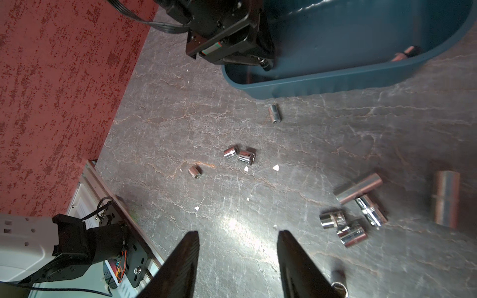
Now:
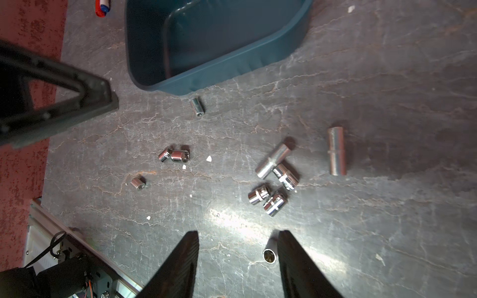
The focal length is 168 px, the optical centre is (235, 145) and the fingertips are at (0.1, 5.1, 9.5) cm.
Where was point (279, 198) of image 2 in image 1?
[361, 231]
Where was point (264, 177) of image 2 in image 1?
[343, 203]
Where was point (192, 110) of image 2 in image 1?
[267, 116]
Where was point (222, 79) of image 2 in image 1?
[310, 93]
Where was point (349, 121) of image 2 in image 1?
[465, 169]
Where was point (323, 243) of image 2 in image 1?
[406, 297]
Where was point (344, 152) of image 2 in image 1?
[457, 202]
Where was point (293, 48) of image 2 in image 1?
[406, 76]
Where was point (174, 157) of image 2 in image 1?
[242, 157]
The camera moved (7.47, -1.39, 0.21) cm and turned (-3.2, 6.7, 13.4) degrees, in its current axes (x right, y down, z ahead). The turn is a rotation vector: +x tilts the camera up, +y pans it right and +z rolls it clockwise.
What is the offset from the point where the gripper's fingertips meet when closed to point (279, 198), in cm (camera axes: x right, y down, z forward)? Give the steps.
Same point in image 1: (361, 231)
Lens distortion: small
Without the rotation = (361, 231) rotated by (3.2, -6.7, -13.4) degrees = (344, 187)
Disparity in x = 344 - 279 = 65 px
Pixels from centre = 344 - 235 = 109 px
Depth = (focal length · move right - pixels from centre · move ahead) / disparity = (168 · 7.47 - 109 · 0.21) / 65 = (1254.96 - 22.89) / 65 = 1232.07 / 65 = 19.0 cm
Right of the camera ≈ 5.0 cm
Down from the camera ≈ 5.5 cm
Offset = (right, down, depth) - fingertips = (5.0, 5.5, 19.0) - (0.1, 5.1, 9.5) = (4.9, 0.4, 9.5) cm
Between the fingers? no
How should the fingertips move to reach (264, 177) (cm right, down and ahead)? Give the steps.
Same point in image 1: (343, 203)
Lens distortion: small
Without the rotation = (343, 203) rotated by (3.2, -6.7, -13.4) degrees = (324, 167)
Disparity in x = 324 - 264 = 60 px
Pixels from centre = 324 - 235 = 89 px
Depth = (focal length · move right - pixels from centre · move ahead) / disparity = (168 · 7.47 - 89 · 0.21) / 60 = (1254.96 - 18.69) / 60 = 1236.27 / 60 = 20.6 cm
Right of the camera ≈ 3.6 cm
Down from the camera ≈ 3.6 cm
Offset = (right, down, depth) - fingertips = (3.6, 3.6, 20.6) - (0.1, 5.1, 9.5) = (3.5, -1.5, 11.1) cm
Between the fingers? no
